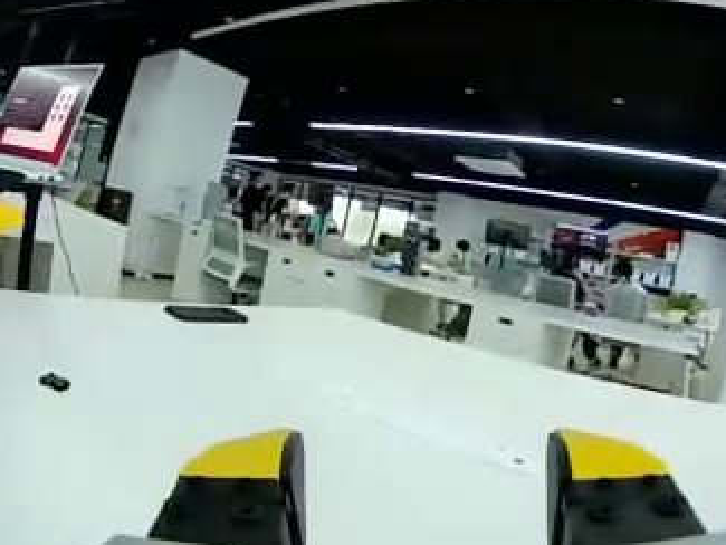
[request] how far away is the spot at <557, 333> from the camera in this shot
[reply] About 94.0 in.
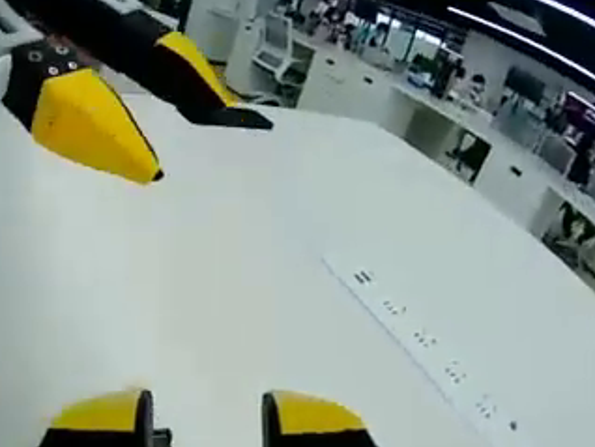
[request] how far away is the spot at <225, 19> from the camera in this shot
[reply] About 146.0 in.
